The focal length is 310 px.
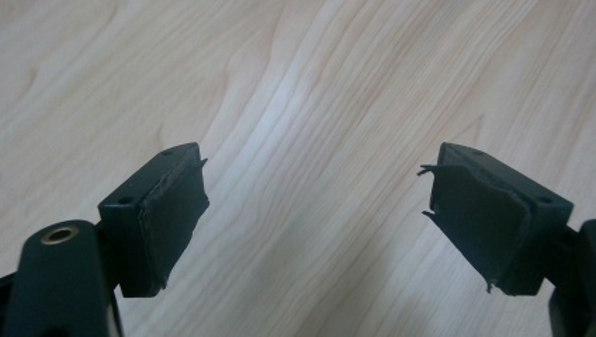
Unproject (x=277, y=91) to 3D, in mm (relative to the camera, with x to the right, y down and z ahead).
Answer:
(-11, -42, 168)

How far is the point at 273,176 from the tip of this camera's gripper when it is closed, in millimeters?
42

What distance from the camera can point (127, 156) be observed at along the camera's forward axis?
0.157 metres

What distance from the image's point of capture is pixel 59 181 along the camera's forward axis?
153mm

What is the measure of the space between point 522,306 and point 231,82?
0.172m

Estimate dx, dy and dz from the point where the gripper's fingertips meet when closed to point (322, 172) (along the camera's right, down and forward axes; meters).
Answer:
(0.002, 0.000, 0.036)

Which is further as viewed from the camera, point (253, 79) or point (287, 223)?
point (253, 79)

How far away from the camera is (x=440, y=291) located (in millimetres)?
124

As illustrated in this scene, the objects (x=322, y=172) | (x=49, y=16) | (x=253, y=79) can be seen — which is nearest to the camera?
(x=322, y=172)

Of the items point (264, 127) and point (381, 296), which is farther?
point (264, 127)

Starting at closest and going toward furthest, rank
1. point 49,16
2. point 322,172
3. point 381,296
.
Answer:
point 381,296 < point 322,172 < point 49,16

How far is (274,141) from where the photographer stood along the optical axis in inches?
6.12

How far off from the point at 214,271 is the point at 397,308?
78mm

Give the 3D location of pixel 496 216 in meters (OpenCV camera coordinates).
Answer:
(0.048, 0.012, 0.074)

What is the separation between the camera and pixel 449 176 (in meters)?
0.090

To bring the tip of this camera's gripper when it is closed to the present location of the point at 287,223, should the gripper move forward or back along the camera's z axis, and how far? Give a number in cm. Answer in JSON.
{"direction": "forward", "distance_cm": 2.7}

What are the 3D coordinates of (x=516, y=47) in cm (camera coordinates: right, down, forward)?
(12.5, -7.0, 17.3)

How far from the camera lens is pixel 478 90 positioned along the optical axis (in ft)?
0.530

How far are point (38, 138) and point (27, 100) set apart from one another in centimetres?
3.0

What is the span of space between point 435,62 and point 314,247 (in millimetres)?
123

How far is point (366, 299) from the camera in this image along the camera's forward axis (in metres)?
0.124

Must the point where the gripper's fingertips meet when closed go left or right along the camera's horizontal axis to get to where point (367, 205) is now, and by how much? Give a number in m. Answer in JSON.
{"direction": "right", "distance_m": 0.022}

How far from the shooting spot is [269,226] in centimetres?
13.8

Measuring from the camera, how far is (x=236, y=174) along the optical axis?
14.9 cm

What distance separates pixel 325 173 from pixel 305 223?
2.6 cm

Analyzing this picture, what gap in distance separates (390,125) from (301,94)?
0.163ft

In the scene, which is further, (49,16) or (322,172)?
(49,16)
